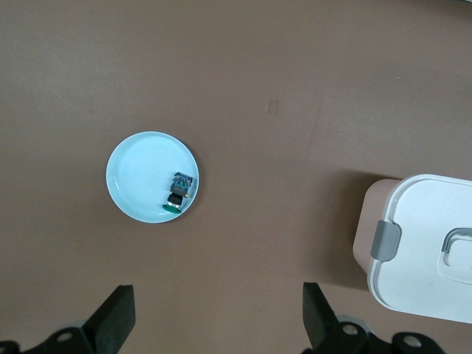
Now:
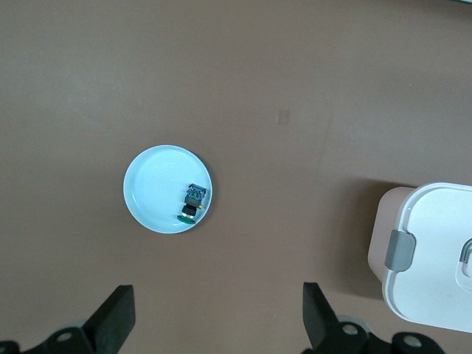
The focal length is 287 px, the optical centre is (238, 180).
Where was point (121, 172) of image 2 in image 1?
[104, 159]
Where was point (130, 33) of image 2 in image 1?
[115, 12]
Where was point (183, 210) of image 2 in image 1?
[168, 199]
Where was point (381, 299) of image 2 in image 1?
[366, 289]
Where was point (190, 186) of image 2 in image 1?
[176, 174]
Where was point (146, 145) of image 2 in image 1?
[130, 131]
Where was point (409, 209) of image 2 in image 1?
[395, 200]
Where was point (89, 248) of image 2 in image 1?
[69, 238]
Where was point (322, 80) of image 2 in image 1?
[313, 70]
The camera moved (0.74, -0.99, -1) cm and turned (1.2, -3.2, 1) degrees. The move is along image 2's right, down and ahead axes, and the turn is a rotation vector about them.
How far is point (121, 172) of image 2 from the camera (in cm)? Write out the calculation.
In image 1: (104, 159)
Lens distortion: small
Without the rotation = (104, 159) rotated by (-1.2, 3.2, -1) degrees = (123, 168)
Disparity in y = 168 − 172 = -4 px, too small to triangulate
Depth by eye ≈ 60.5 cm
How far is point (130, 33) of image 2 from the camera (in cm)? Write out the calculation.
In image 1: (115, 12)
Lens distortion: small
Without the rotation = (115, 12) rotated by (-1.2, 3.2, -1) degrees = (132, 25)
Disparity in y = 25 − 33 = -8 px, too small to triangulate
Depth by eye ≈ 57.1 cm
